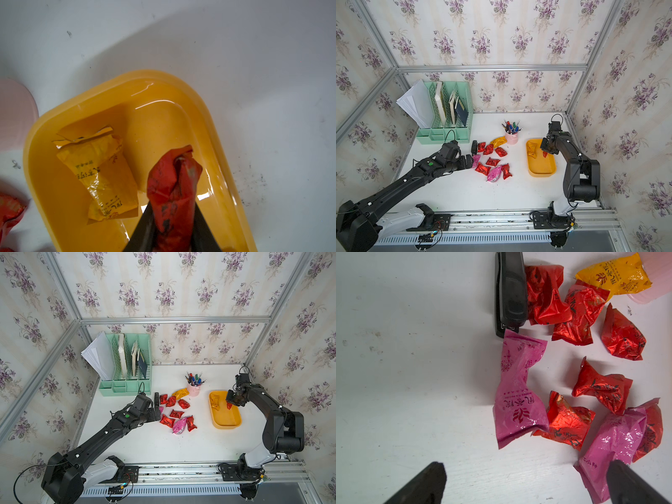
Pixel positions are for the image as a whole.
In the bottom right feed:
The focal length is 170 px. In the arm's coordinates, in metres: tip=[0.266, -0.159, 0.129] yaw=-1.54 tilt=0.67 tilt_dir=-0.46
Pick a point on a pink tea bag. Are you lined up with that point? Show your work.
Pink tea bag: at (518, 389)
Spot straight below the gripper: (502, 438)
Error right in the picture: about 0.013 m
Error up in the picture: about 0.042 m
Picture right, in the arm's axes = (cos(yaw), sin(yaw)) = (cos(-1.54), sin(-1.54)) = (0.031, -1.000)
Picture up, in the arm's axes = (-sin(yaw), cos(yaw)) = (1.000, 0.031)
Move = error right * picture right + error up * picture up = 0.013 * (0.031, -1.000) + 0.042 * (1.000, 0.031) = (0.042, -0.012) m
Target = tip + move = (0.266, -0.159) + (0.042, -0.012) = (0.308, -0.171) m
Distance to move = sqrt(0.042^2 + (-0.012)^2) = 0.044 m
Lined up (within 0.02 m)? 0.044 >= 0.02, so no
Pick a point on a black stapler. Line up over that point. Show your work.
Black stapler: at (510, 286)
Spot straight below the gripper: (502, 438)
Error right in the picture: about 0.009 m
Error up in the picture: about 0.147 m
Picture right, in the arm's axes = (cos(yaw), sin(yaw)) = (cos(-1.54), sin(-1.54)) = (0.031, -1.000)
Picture up, in the arm's axes = (-sin(yaw), cos(yaw)) = (1.000, 0.031)
Move = error right * picture right + error up * picture up = 0.009 * (0.031, -1.000) + 0.147 * (1.000, 0.031) = (0.147, -0.004) m
Target = tip + move = (0.266, -0.159) + (0.147, -0.004) = (0.413, -0.163) m
Distance to move = sqrt(0.147^2 + (-0.004)^2) = 0.147 m
Lined up already (within 0.02 m)? 0.147 >= 0.02, so no
